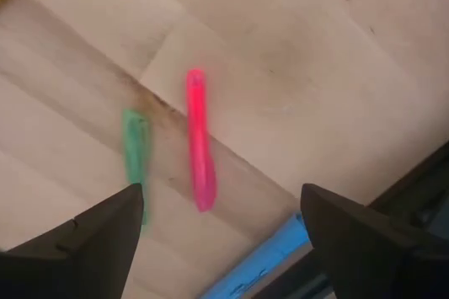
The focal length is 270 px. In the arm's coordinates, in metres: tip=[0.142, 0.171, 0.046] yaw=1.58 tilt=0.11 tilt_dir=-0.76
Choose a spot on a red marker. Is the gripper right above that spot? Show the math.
Red marker: pixel (200, 141)
Spot straight below the gripper: (223, 138)
Offset right in the image ≈ -0.013 m
Offset up in the image ≈ 0.000 m
Image right, in the arm's axes = (cos(yaw), sin(yaw)) = (cos(1.58), sin(1.58)) = (-0.009, 1.000)
Image up, in the arm's axes = (-sin(yaw), cos(yaw)) = (-1.000, -0.009)
Move = offset right * image right + offset up * image up = -0.013 * (-0.009, 1.000) + 0.000 * (-1.000, -0.009) = (0.000, -0.013) m
Goal = tip + move = (0.142, 0.171) + (0.000, -0.013) = (0.142, 0.158) m
Distance to move = sqrt(0.000^2 + (-0.013)^2) = 0.013 m
Lined up (within 0.02 m)? 0.013 < 0.02, so yes
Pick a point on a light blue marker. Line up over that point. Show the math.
Light blue marker: pixel (255, 257)
Spot straight below the gripper: (223, 138)
Offset right in the image ≈ 0.026 m
Offset up in the image ≈ -0.084 m
Image right, in the arm's axes = (cos(yaw), sin(yaw)) = (cos(1.58), sin(1.58)) = (-0.009, 1.000)
Image up, in the arm's axes = (-sin(yaw), cos(yaw)) = (-1.000, -0.009)
Move = offset right * image right + offset up * image up = 0.026 * (-0.009, 1.000) + (-0.084) * (-1.000, -0.009) = (0.084, 0.027) m
Goal = tip + move = (0.142, 0.171) + (0.084, 0.027) = (0.226, 0.198) m
Distance to move = sqrt(0.084^2 + 0.027^2) = 0.088 m
Lined up already (within 0.02 m)? 0.088 >= 0.02, so no
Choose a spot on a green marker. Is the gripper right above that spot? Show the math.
Green marker: pixel (136, 160)
Spot straight below the gripper: (223, 138)
Offset right in the image ≈ -0.053 m
Offset up in the image ≈ -0.014 m
Image right, in the arm's axes = (cos(yaw), sin(yaw)) = (cos(1.58), sin(1.58)) = (-0.009, 1.000)
Image up, in the arm's axes = (-sin(yaw), cos(yaw)) = (-1.000, -0.009)
Move = offset right * image right + offset up * image up = -0.053 * (-0.009, 1.000) + (-0.014) * (-1.000, -0.009) = (0.014, -0.053) m
Goal = tip + move = (0.142, 0.171) + (0.014, -0.053) = (0.156, 0.118) m
Distance to move = sqrt(0.014^2 + (-0.053)^2) = 0.055 m
Lined up (within 0.02 m)? 0.055 >= 0.02, so no
